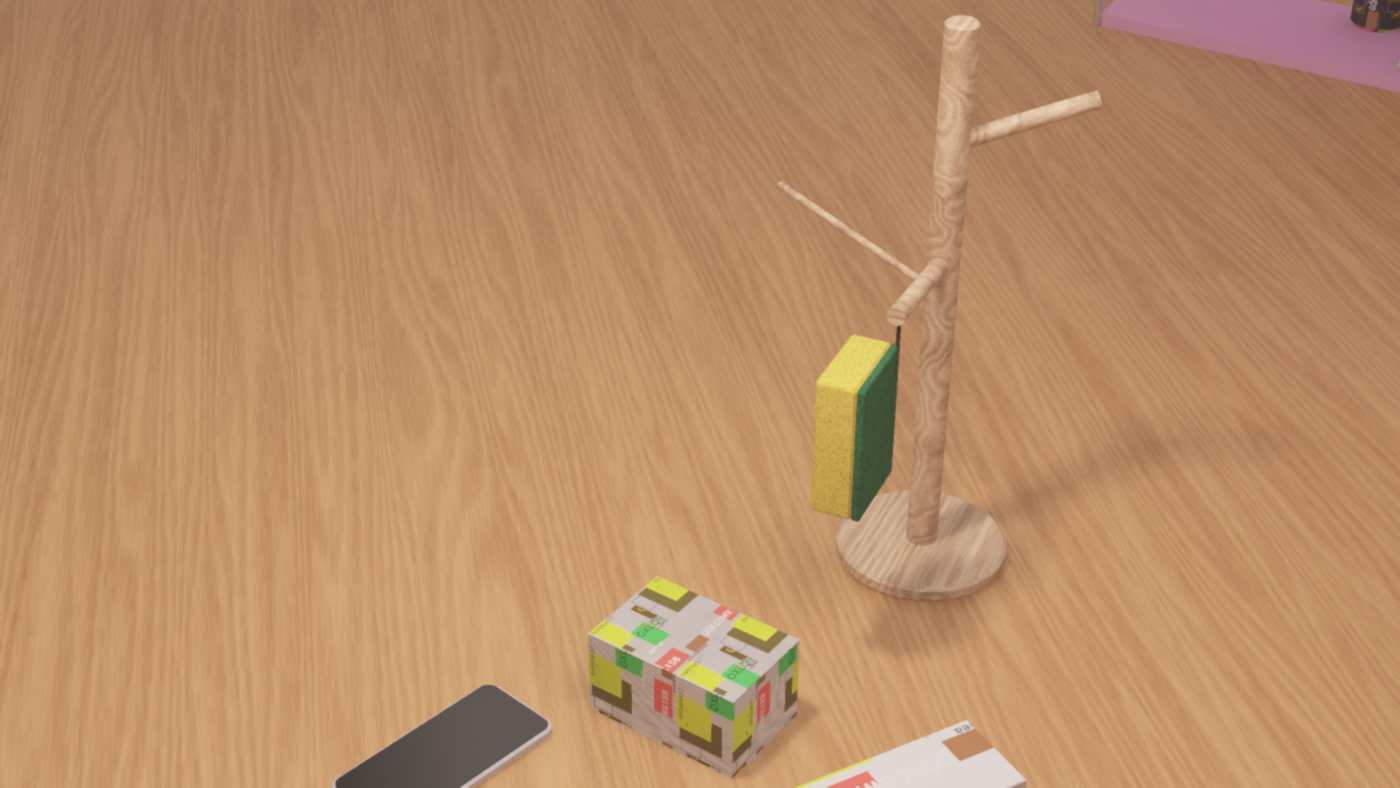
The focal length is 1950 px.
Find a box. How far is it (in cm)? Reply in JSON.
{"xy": [694, 675], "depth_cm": 131.9}
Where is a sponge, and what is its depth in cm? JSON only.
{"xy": [854, 427], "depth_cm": 131.3}
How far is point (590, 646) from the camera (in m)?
1.362
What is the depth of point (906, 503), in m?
1.587
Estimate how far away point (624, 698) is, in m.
1.365
